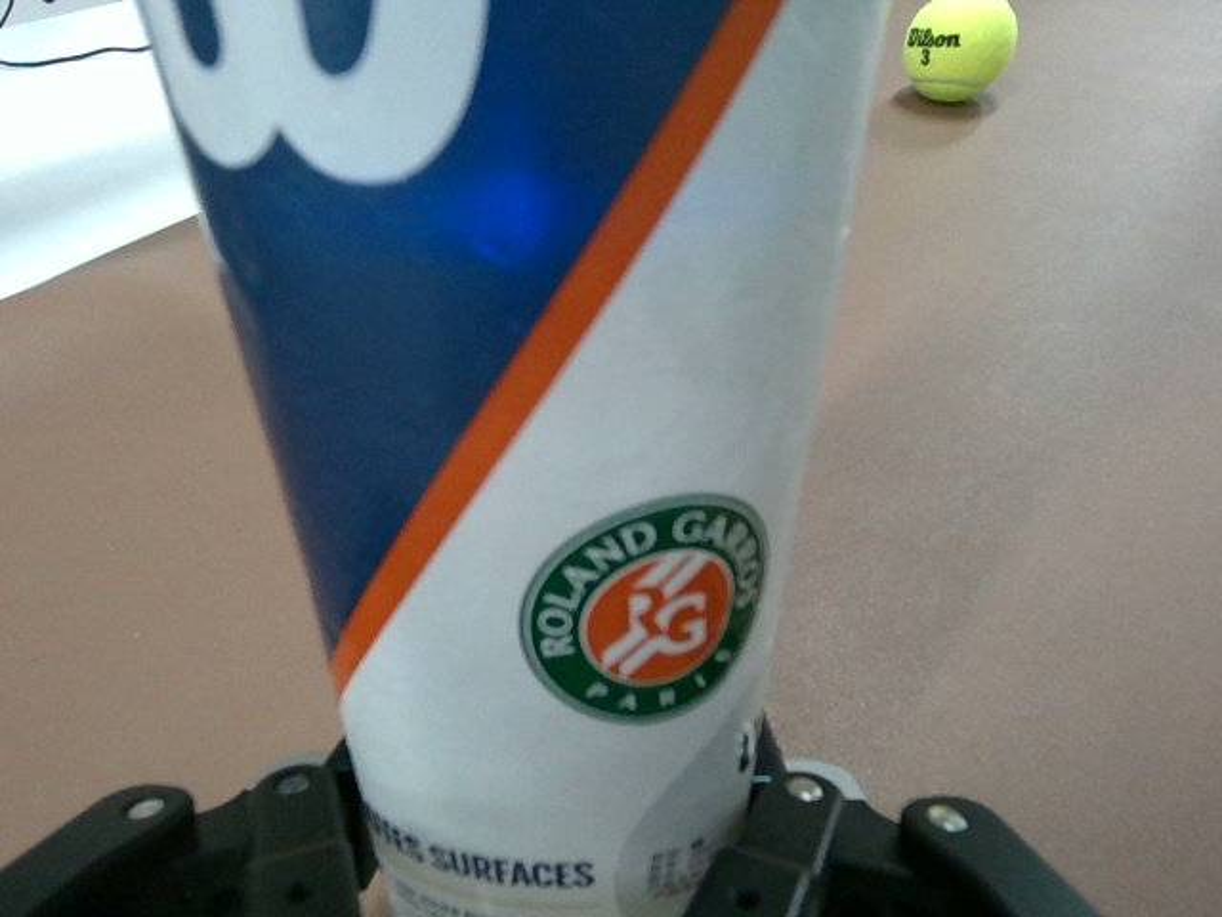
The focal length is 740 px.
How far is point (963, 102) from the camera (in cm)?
51.2
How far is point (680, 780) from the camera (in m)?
0.095
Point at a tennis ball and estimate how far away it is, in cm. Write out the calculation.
Position in the image: (961, 39)
Edge pixels: (904, 51), (1012, 51)
Apparent size = 1012 − 904 = 108 px
Actual size ≈ 6.8 cm
Distance from the camera = focal length × actual size / apparent size = 740 × 6.8 / 108 = 46.6 cm
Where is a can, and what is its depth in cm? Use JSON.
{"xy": [527, 239], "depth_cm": 5.8}
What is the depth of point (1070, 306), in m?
0.331
